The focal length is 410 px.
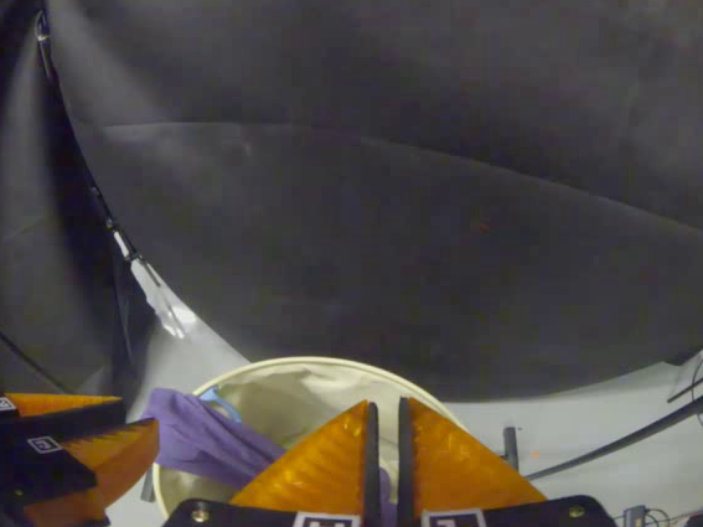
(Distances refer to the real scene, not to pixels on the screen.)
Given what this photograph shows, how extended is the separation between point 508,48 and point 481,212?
0.813 feet

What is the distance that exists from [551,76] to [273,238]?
491mm

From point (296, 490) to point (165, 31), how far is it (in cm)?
57.3

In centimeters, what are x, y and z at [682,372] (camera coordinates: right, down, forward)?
(100.9, 40.6, 85.8)

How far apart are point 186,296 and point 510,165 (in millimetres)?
755

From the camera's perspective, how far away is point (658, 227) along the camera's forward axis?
17.05 inches

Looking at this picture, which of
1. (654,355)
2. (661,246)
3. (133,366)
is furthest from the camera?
(133,366)

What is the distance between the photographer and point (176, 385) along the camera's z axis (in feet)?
3.30

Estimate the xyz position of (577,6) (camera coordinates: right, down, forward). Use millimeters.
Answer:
(227, -300, 274)

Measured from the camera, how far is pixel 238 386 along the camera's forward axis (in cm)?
48.3

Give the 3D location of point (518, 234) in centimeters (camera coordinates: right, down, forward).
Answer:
(23.4, -4.4, 51.5)

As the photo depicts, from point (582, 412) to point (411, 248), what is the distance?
74.5cm

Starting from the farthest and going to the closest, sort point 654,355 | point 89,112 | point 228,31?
point 654,355, point 89,112, point 228,31

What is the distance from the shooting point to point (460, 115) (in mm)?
413

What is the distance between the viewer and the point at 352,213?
563 millimetres

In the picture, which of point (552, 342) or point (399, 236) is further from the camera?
point (552, 342)

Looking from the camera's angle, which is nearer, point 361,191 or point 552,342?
point 361,191

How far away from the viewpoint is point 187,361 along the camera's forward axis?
1072mm

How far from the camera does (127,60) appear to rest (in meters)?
0.44

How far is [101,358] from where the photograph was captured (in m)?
0.73

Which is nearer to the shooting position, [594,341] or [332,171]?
[332,171]

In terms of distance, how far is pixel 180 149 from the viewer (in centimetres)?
54.5

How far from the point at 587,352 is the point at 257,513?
2.624 ft
